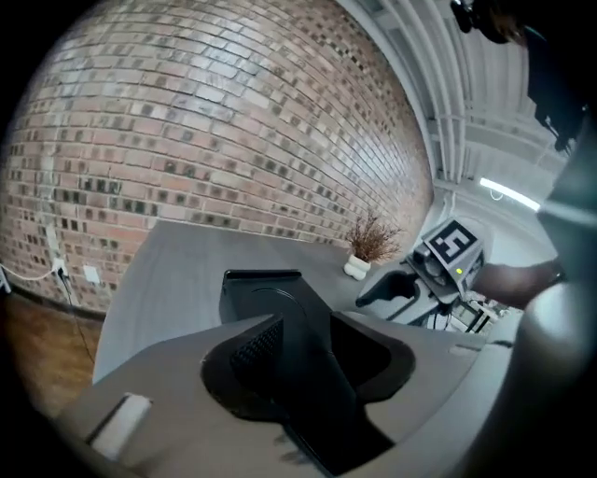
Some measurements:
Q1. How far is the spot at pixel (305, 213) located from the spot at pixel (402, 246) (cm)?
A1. As the crow flies, the spot at pixel (305, 213) to the spot at pixel (402, 246) is 229.9cm.

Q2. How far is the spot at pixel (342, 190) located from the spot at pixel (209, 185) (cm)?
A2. As the crow flies, the spot at pixel (342, 190) to the spot at pixel (209, 185) is 77.0cm.

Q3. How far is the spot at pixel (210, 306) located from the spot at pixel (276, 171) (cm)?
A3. As the crow flies, the spot at pixel (210, 306) to the spot at pixel (276, 171) is 60.8cm.

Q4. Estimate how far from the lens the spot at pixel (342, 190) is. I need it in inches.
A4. From where the picture was taken, the spot at pixel (342, 190) is about 35.1in away.

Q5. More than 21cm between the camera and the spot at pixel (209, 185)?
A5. Yep.

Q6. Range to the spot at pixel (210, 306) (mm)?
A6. The distance between the lens and the spot at pixel (210, 306) is 195mm.

